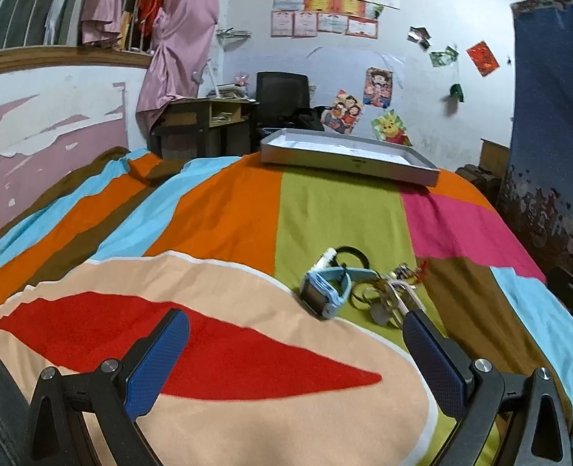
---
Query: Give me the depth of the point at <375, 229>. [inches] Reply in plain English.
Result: 15.2 in.
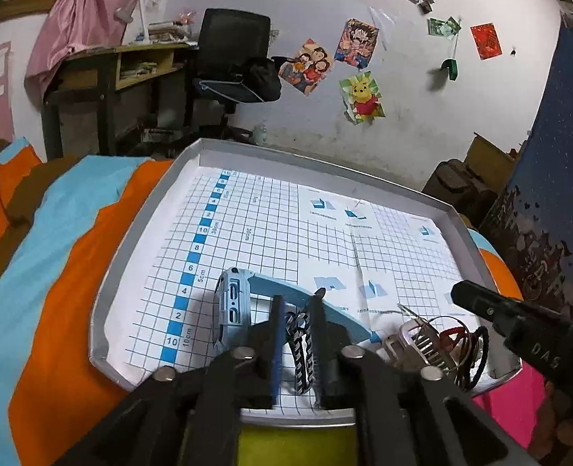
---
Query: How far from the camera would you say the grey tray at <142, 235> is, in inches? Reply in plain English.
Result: Its depth is about 6.7 in.
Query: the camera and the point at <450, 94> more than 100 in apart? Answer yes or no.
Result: No
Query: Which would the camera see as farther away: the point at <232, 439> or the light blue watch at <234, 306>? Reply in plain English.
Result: I'd go with the light blue watch at <234, 306>.
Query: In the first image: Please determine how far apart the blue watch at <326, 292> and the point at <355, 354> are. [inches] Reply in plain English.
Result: Close to 2.9 in.
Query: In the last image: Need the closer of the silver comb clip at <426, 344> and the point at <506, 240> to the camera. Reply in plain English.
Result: The silver comb clip at <426, 344> is closer.
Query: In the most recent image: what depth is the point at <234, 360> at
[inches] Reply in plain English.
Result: 2.8 in.
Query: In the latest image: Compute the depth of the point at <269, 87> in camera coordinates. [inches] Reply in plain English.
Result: It's roughly 46.6 in from the lens.
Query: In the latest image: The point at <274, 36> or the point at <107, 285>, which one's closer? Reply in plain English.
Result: The point at <107, 285> is nearer.
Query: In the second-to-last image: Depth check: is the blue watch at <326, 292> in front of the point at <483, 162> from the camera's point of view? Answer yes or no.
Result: Yes
